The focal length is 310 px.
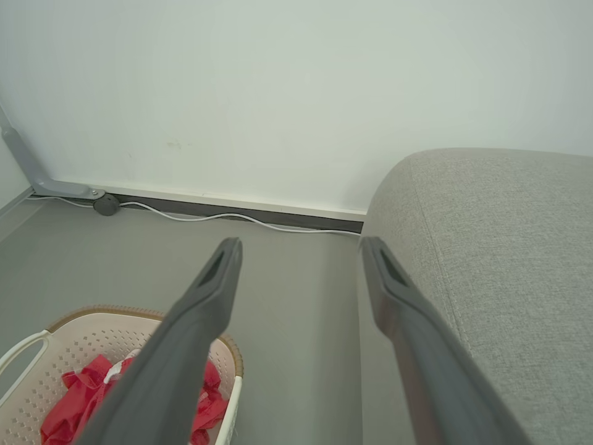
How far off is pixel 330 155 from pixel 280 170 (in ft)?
0.417

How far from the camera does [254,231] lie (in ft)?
2.500

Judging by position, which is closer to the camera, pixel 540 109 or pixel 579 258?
pixel 579 258

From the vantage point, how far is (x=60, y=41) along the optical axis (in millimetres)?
585

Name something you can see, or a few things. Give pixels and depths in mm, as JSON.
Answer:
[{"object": "basket", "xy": [74, 334], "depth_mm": 425}]

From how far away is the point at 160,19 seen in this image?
1.758 ft

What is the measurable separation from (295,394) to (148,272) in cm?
40.9

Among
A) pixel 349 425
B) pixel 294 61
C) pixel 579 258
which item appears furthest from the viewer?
pixel 294 61

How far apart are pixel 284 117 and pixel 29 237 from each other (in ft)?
2.368

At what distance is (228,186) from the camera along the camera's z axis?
30.22 inches

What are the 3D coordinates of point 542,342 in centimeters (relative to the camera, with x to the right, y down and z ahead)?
(17.6, 8.6, 21.6)

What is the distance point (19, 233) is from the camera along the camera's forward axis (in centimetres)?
76.1

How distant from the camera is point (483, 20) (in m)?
0.430

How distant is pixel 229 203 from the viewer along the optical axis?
78.8cm

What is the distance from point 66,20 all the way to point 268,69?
1.341 feet

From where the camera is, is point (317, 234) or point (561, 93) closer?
point (561, 93)

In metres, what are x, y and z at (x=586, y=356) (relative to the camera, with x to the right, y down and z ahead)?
(0.200, 0.092, 0.205)

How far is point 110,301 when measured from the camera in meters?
0.605
